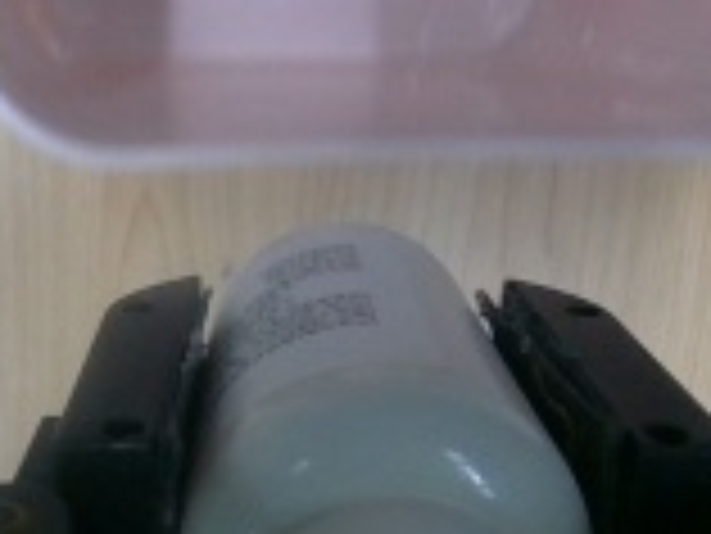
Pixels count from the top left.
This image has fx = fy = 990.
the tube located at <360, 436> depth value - 0.071 m
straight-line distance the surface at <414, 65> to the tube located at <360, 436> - 0.237 m
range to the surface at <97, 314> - 0.293 m
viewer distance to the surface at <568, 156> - 0.315 m
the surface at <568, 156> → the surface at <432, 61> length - 0.053 m
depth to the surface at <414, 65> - 0.297 m
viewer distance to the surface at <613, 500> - 0.076 m
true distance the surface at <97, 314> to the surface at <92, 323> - 0.003 m
